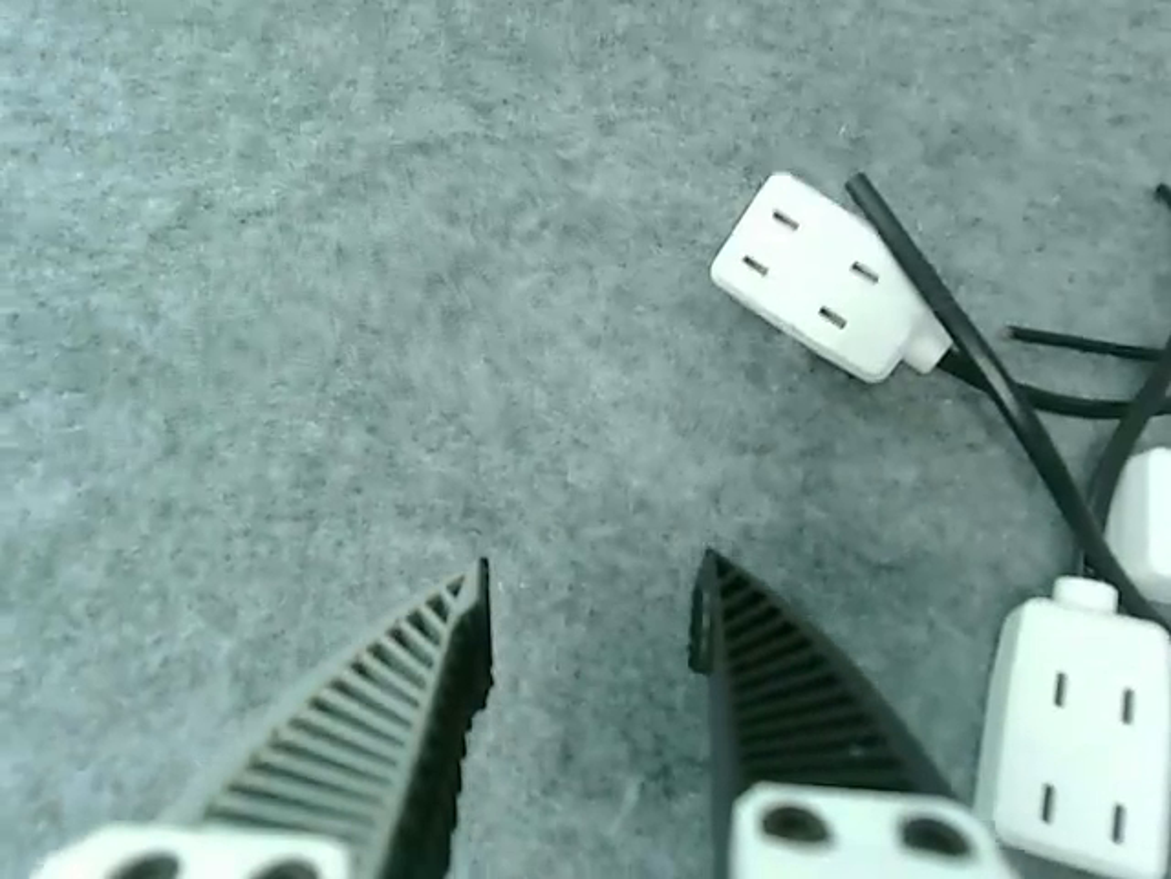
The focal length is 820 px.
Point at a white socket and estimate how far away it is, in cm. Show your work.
Pixel: (824, 275)
Edge pixels: (740, 221), (945, 354)
Size in the image = sqrt((945 - 740)^2 + (354 - 221)^2) = 244 px
Actual size ≈ 5.7 cm
Depth = focal length * actual size / size in the image = 820 * 5.7 / 244 = 19.2 cm
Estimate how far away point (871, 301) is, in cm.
19.0
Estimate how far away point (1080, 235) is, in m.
0.227
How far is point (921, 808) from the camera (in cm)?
7.8
